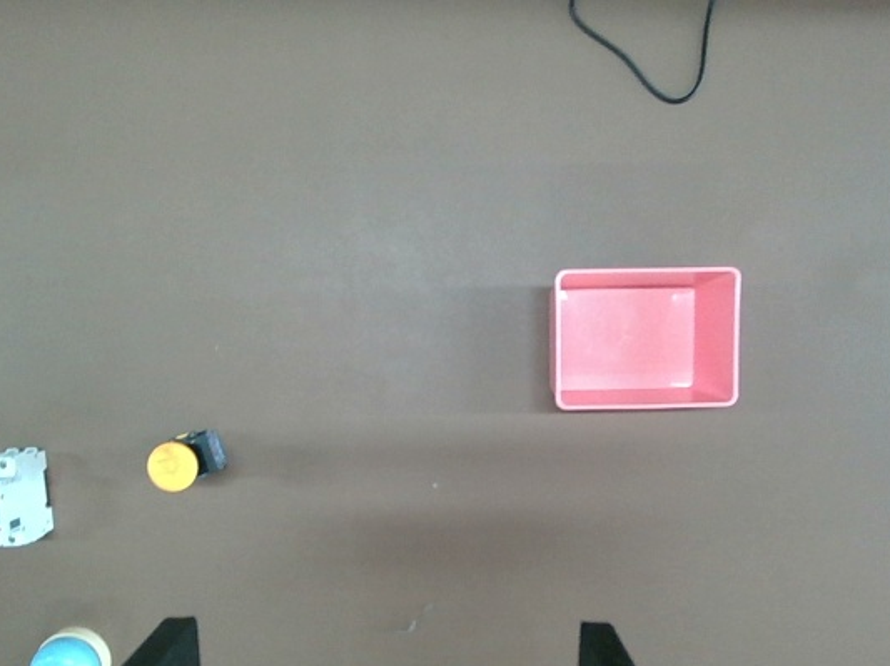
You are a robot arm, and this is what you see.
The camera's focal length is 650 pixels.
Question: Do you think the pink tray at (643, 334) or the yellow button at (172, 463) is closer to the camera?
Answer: yellow button

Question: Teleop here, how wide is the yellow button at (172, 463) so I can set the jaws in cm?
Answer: 3.8

